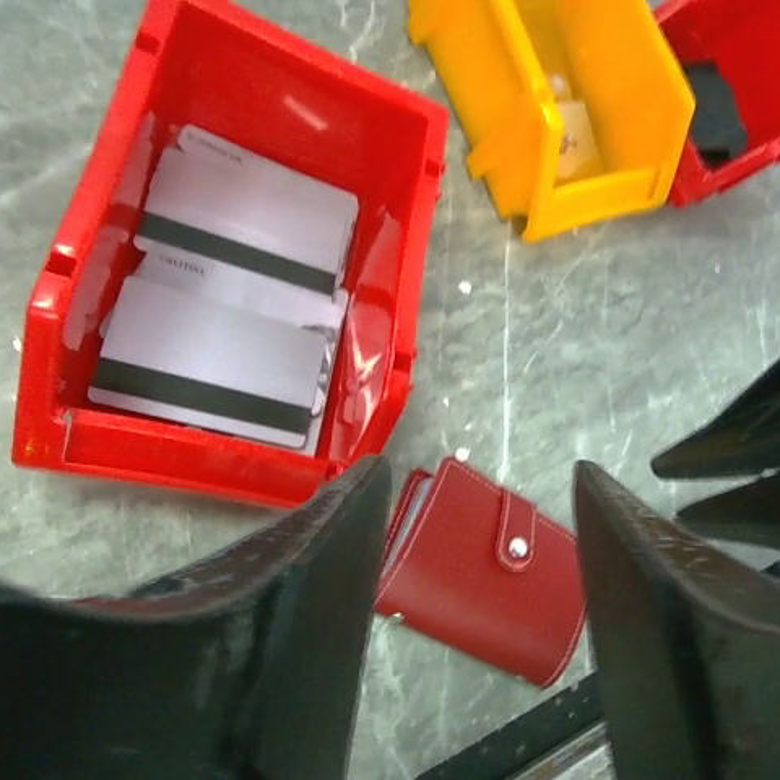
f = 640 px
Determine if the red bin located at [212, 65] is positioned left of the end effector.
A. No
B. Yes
B
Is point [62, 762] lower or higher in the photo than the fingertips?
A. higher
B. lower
B
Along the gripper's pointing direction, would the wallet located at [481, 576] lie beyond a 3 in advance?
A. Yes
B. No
B
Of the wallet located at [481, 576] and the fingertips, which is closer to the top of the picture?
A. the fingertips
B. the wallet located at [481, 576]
A
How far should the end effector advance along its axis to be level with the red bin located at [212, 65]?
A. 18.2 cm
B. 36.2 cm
A
